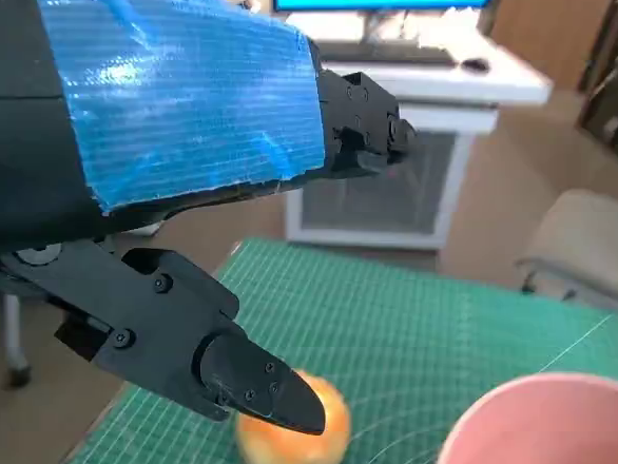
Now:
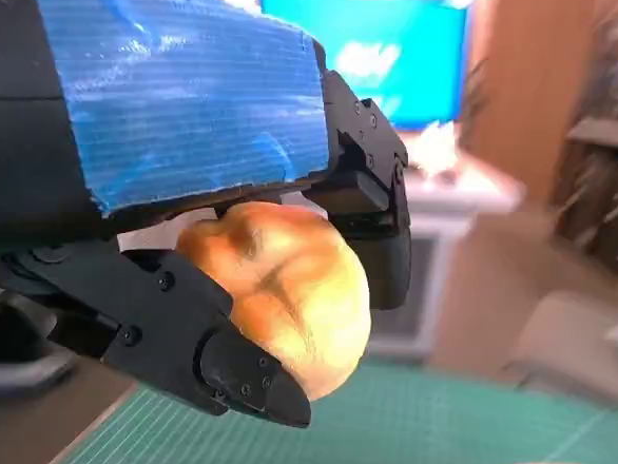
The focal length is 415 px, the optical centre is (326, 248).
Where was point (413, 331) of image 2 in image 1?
[428, 228]
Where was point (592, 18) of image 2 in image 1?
out of view
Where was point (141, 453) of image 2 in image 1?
hidden
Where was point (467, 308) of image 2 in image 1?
[482, 204]
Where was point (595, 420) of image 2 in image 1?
[603, 324]
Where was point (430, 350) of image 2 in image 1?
[444, 244]
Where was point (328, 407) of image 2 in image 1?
[365, 316]
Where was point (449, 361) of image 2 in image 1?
[462, 256]
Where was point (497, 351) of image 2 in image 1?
[509, 247]
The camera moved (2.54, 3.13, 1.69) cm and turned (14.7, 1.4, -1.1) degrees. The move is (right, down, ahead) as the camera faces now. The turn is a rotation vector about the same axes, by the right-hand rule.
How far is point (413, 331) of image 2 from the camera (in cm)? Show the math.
In image 1: (428, 228)
Lens distortion: small
Without the rotation = (428, 228) rotated by (-14.7, -1.4, 1.1) degrees = (419, 337)
Disparity in x = 419 - 413 = 6 px, too small to triangulate
Estimated depth ~ 153.9 cm
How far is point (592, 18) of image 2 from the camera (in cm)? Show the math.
In image 1: out of view, so can't triangulate
Estimated depth ~ 286.0 cm
